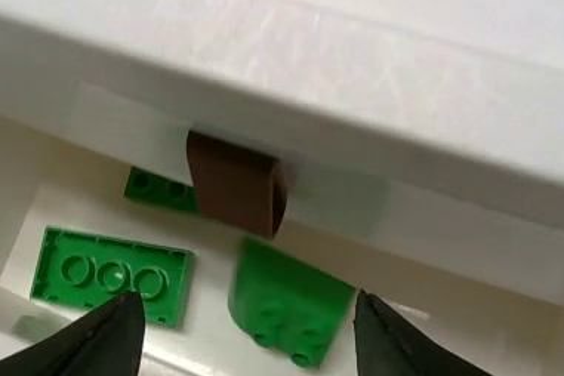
> If the image gets a direction arrow showing which way the green lego at [83, 270] must move to reach the gripper, does it point left or right?
Right
> From the camera's view, which way should the gripper move to get away from the green lego at [83, 270]: right or left?
Right
> Which of the green brick at [145, 188] or the green lego at [83, 270] would a wiper moving downward from the image's top border reach sooner?
The green brick
> Turn the image a quarter turn anticlockwise: which of the green lego at [83, 270] or the green brick at [145, 188] is then nearer the right-hand edge?
The green lego
> Where should a robot be, left or right of the green brick at [145, 188], to pull it away from the side edge of the picture it's nearest?
Right
